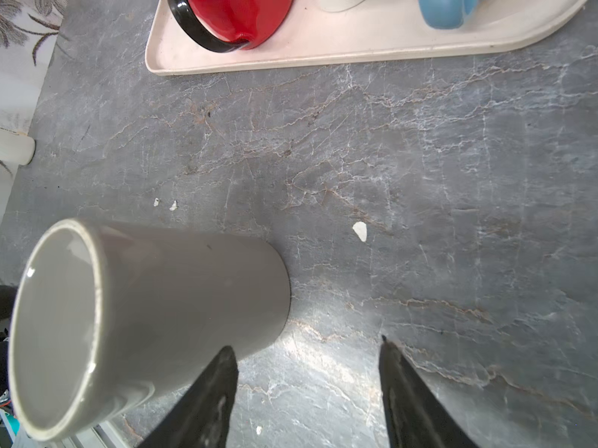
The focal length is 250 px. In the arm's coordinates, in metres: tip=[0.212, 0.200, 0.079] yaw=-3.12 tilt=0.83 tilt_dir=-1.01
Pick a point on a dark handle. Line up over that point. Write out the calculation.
Dark handle: at (190, 17)
Where the gripper would land: (360, 327)
Error right in the image ≈ -0.078 m
Error up in the image ≈ 0.180 m
Image right, in the arm's axes = (cos(yaw), sin(yaw)) = (cos(-3.12), sin(-3.12)) = (-1.000, -0.022)
Image up, in the arm's axes = (-sin(yaw), cos(yaw)) = (0.022, -1.000)
Move = error right × image right + error up × image up = -0.078 × (-1.000, -0.022) + 0.180 × (0.022, -1.000) = (0.082, -0.178) m
New position = tip + move = (0.212, 0.200) + (0.082, -0.178) = (0.294, 0.022) m
Distance to move = √(0.082² + (-0.178)²) = 0.196 m
Lined up before the move (within 0.02 m)? 0.196 ≥ 0.02, so no
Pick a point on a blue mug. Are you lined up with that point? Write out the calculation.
Blue mug: at (445, 14)
Where the gripper would land: (360, 327)
Error right in the image ≈ 0.061 m
Error up in the image ≈ 0.136 m
Image right, in the arm's axes = (cos(yaw), sin(yaw)) = (cos(-3.12), sin(-3.12)) = (-1.000, -0.022)
Image up, in the arm's axes = (-sin(yaw), cos(yaw)) = (0.022, -1.000)
Move = error right × image right + error up × image up = 0.061 × (-1.000, -0.022) + 0.136 × (0.022, -1.000) = (-0.058, -0.137) m
New position = tip + move = (0.212, 0.200) + (-0.058, -0.137) = (0.154, 0.063) m
Distance to move = √((-0.058)² + (-0.137)²) = 0.149 m
Lined up (within 0.02 m)? 0.149 ≥ 0.02, so no
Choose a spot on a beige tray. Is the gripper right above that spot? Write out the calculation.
Beige tray: at (380, 30)
Where the gripper would land: (360, 327)
Error right in the image ≈ 0.026 m
Error up in the image ≈ 0.182 m
Image right, in the arm's axes = (cos(yaw), sin(yaw)) = (cos(-3.12), sin(-3.12)) = (-1.000, -0.022)
Image up, in the arm's axes = (-sin(yaw), cos(yaw)) = (0.022, -1.000)
Move = error right × image right + error up × image up = 0.026 × (-1.000, -0.022) + 0.182 × (0.022, -1.000) = (-0.022, -0.183) m
New position = tip + move = (0.212, 0.200) + (-0.022, -0.183) = (0.190, 0.017) m
Distance to move = √((-0.022)² + (-0.183)²) = 0.184 m
Lined up (within 0.02 m)? 0.184 ≥ 0.02, so no
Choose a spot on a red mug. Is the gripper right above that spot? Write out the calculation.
Red mug: at (245, 21)
Where the gripper would land: (360, 327)
Error right in the image ≈ -0.071 m
Error up in the image ≈ 0.214 m
Image right, in the arm's axes = (cos(yaw), sin(yaw)) = (cos(-3.12), sin(-3.12)) = (-1.000, -0.022)
Image up, in the arm's axes = (-sin(yaw), cos(yaw)) = (0.022, -1.000)
Move = error right × image right + error up × image up = -0.071 × (-1.000, -0.022) + 0.214 × (0.022, -1.000) = (0.076, -0.212) m
New position = tip + move = (0.212, 0.200) + (0.076, -0.212) = (0.288, -0.012) m
Distance to move = √(0.076² + (-0.212)²) = 0.225 m
Lined up (within 0.02 m)? 0.225 ≥ 0.02, so no
